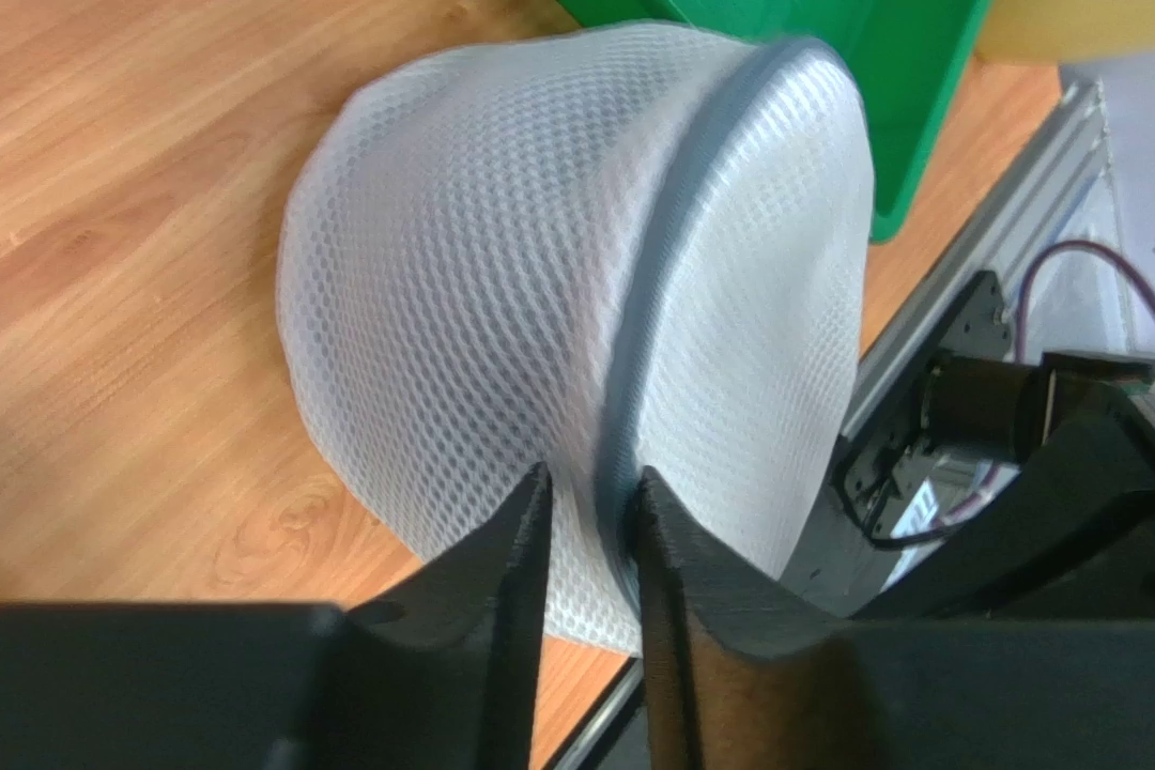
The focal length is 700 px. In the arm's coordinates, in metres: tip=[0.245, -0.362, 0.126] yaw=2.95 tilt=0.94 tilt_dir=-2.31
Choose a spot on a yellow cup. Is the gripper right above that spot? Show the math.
Yellow cup: at (1021, 33)
Where the gripper would land: (401, 410)
Offset right in the picture ≈ 0.360 m
Offset up in the picture ≈ 0.199 m
Picture right, in the arm's axes = (cos(yaw), sin(yaw)) = (cos(2.95), sin(2.95)) = (-0.982, 0.190)
Picture up, in the arm's axes = (-sin(yaw), cos(yaw)) = (-0.190, -0.982)
Move = offset right · picture right + offset up · picture up = 0.360 · (-0.982, 0.190) + 0.199 · (-0.190, -0.982) = (-0.391, -0.127) m
New position = tip + move = (0.245, -0.362) + (-0.391, -0.127) = (-0.146, -0.489) m
Distance to move = √((-0.391)² + (-0.127)²) = 0.411 m
Lined up (within 0.02 m)? 0.411 ≥ 0.02, so no
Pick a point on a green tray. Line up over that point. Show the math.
Green tray: at (903, 41)
Where the gripper would land: (401, 410)
Offset right in the picture ≈ 0.237 m
Offset up in the picture ≈ 0.166 m
Picture right, in the arm's axes = (cos(yaw), sin(yaw)) = (cos(2.95), sin(2.95)) = (-0.982, 0.190)
Picture up, in the arm's axes = (-sin(yaw), cos(yaw)) = (-0.190, -0.982)
Move = offset right · picture right + offset up · picture up = 0.237 · (-0.982, 0.190) + 0.166 · (-0.190, -0.982) = (-0.264, -0.118) m
New position = tip + move = (0.245, -0.362) + (-0.264, -0.118) = (-0.019, -0.480) m
Distance to move = √((-0.264)² + (-0.118)²) = 0.289 m
Lined up before moving (within 0.02 m)? 0.289 ≥ 0.02, so no
